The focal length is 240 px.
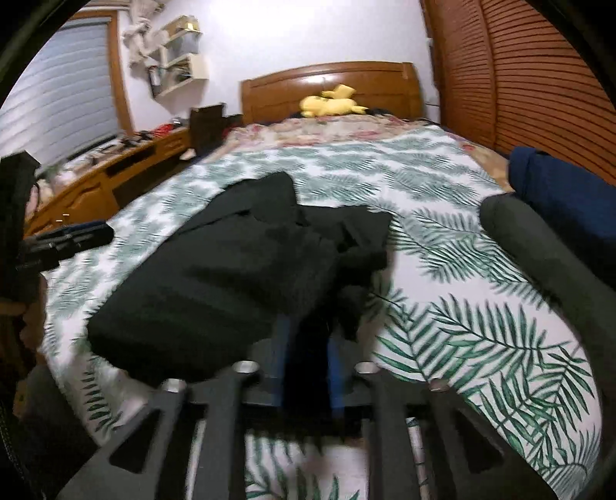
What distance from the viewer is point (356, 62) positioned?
4.297 ft

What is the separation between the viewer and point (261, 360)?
8.7cm

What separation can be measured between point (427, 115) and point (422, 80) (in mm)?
301

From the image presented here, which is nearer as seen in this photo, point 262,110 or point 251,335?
point 251,335

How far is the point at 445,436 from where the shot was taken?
1.82 inches

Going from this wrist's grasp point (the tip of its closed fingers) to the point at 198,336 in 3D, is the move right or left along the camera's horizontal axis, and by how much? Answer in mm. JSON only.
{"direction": "left", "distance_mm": 61}

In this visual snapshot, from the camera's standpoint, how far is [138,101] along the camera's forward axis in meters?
1.26

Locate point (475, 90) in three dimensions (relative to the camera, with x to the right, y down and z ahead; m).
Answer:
(0.836, -0.846, 0.712)

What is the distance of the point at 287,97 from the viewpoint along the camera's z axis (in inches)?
59.53

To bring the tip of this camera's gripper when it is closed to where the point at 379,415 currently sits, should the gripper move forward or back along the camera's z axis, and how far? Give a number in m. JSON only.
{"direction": "back", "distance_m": 0.073}

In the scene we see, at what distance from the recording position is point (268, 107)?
1.56 meters

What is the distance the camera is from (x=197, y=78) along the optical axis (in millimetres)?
1339

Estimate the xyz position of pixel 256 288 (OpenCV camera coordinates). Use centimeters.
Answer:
(-3.0, 1.6, 14.3)

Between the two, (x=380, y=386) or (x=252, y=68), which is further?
(x=252, y=68)

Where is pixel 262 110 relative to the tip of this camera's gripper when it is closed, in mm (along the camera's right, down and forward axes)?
(-333, -1223, 1449)

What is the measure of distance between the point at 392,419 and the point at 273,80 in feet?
6.76

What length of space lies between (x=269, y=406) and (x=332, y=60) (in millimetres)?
2045

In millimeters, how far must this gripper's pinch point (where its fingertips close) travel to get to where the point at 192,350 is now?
66

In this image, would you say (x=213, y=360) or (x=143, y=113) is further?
(x=143, y=113)

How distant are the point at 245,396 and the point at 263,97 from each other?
6.577 feet

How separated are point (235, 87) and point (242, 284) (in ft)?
6.83

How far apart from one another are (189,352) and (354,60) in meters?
2.02

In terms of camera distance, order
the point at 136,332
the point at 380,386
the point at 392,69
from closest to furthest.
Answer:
the point at 380,386, the point at 136,332, the point at 392,69

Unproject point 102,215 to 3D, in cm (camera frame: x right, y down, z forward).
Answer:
(-103.7, -23.7, 88.5)

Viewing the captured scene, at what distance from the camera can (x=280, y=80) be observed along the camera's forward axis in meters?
1.47

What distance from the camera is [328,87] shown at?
4.713 ft

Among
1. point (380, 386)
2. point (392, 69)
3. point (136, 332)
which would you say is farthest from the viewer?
point (392, 69)
